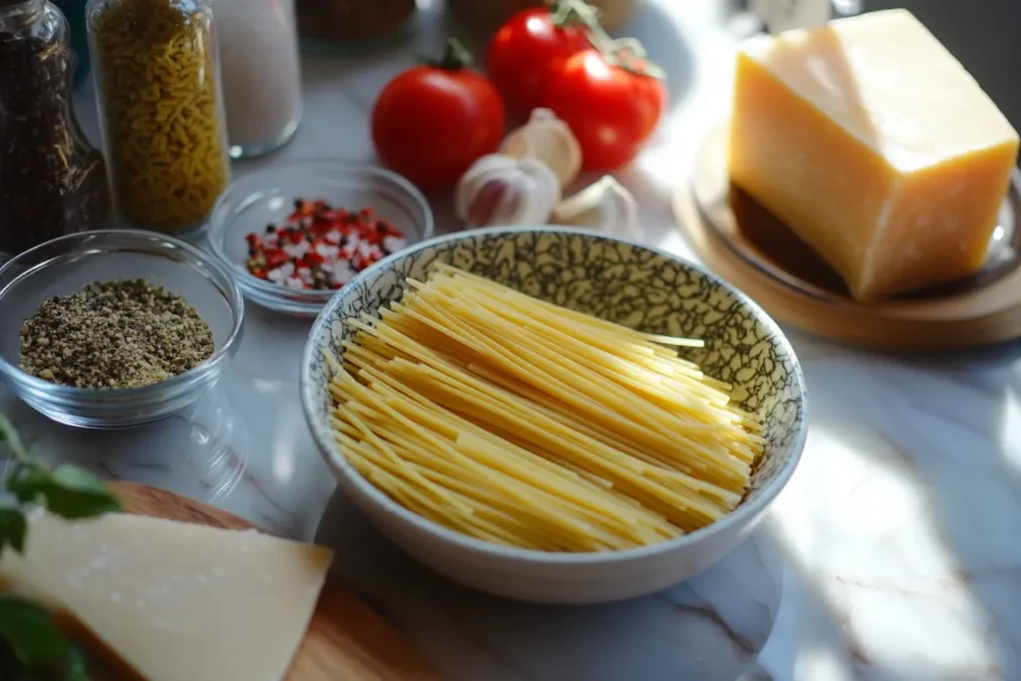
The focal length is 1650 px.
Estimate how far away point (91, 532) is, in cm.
59.3
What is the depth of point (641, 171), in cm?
85.5
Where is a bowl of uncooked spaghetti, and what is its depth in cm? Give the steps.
Pixel: (554, 412)
Opposite edges: (301, 375), (800, 444)
Span in the image = √((800 - 301)² + (444 - 375)²) = 504 px
True span ≈ 19.5 cm
Distance from the camera = focal length × true span / span in the image = 1650 × 19.5 / 504 = 63.8 cm
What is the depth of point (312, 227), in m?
0.781
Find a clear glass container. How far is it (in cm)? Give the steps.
Pixel: (280, 200)
Opposite edges: (210, 245), (413, 185)
Span in the image = √((413 - 210)² + (245 - 185)²) = 212 px
True span ≈ 10.3 cm
Distance from the camera = focal length × true span / span in the image = 1650 × 10.3 / 212 = 80.2 cm
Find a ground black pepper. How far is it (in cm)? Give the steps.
Pixel: (115, 337)
Opposite edges: (23, 341), (210, 331)
Span in the image = √((210 - 23)² + (341 - 331)²) = 187 px
True span ≈ 7.8 cm
Distance from the camera = focal length × true span / span in the image = 1650 × 7.8 / 187 = 68.8 cm
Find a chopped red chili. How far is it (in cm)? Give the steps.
Pixel: (321, 246)
Opposite edges: (249, 258), (402, 234)
Span in the image = √((402 - 249)² + (258 - 234)²) = 155 px
True span ≈ 7.2 cm
Distance from the camera = focal length × true span / span in the image = 1650 × 7.2 / 155 = 76.6 cm
